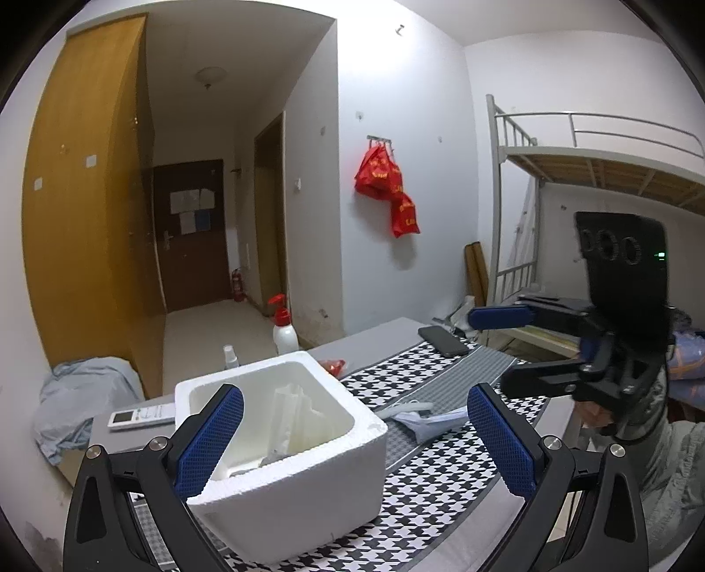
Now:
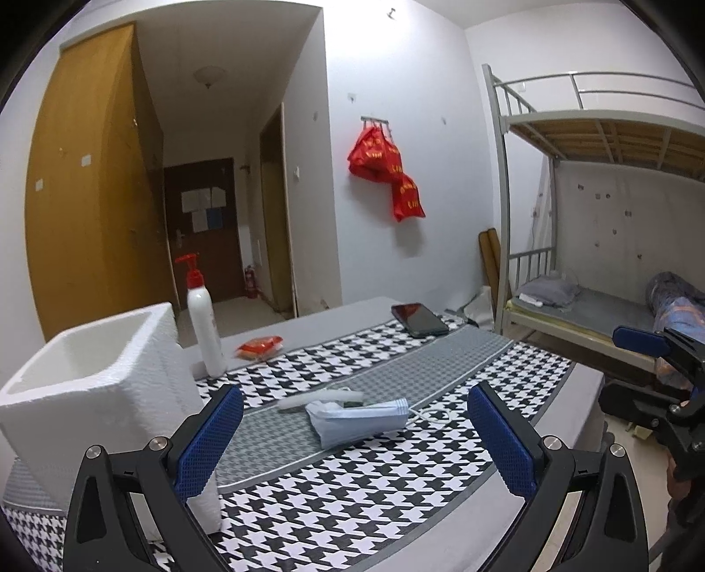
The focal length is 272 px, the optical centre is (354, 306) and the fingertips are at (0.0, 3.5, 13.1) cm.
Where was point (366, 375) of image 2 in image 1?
[423, 390]
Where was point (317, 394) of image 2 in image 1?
[400, 407]
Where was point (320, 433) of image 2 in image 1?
[418, 434]
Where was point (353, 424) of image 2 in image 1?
[442, 426]
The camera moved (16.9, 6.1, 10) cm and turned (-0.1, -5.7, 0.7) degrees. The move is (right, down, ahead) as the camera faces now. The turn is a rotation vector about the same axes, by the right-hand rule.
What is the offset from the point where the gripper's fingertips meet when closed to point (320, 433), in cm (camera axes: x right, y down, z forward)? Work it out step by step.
Match in image 1: (418, 434)
Lens distortion: too large to triangulate
Estimated depth ≈ 25.1 cm
Right of the camera ≈ -3.5 cm
Down from the camera ≈ 12.7 cm
Offset = (right, down, depth) − fingertips = (-3.5, 12.7, 25.1) − (0.0, 3.5, 13.1) = (-3.5, 9.2, 12.0) cm
Would the fingertips close on that exact spot? no
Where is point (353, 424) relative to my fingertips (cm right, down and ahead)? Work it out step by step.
Match in image 1: (442, 426)
Lens distortion: too large to triangulate
Estimated depth ≈ 24.7 cm
Right of the camera ≈ -0.1 cm
Down from the camera ≈ 11.5 cm
Offset = (right, down, depth) − fingertips = (-0.1, 11.5, 24.7) − (0.0, 3.5, 13.1) = (-0.1, 8.0, 11.6) cm
Would the fingertips close on that exact spot? no
